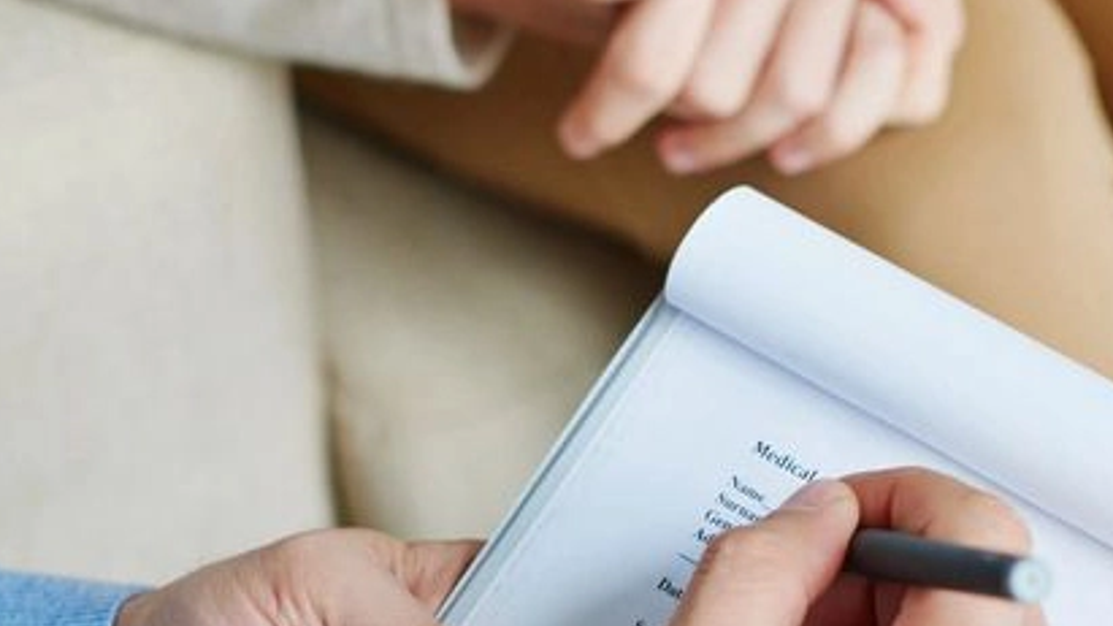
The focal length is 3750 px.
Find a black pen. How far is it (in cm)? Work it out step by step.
Pixel: (949, 567)
Opposite edges: (846, 548), (1049, 583)
Span in the image = sqrt((1049 - 846)^2 + (583 - 548)^2) = 206 px
Physical span ≈ 4.6 cm
Distance = focal length * physical span / span in the image = 3750 * 4.6 / 206 = 83.7 cm
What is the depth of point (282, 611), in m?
0.928
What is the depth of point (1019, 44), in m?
1.282
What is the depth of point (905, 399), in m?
0.914
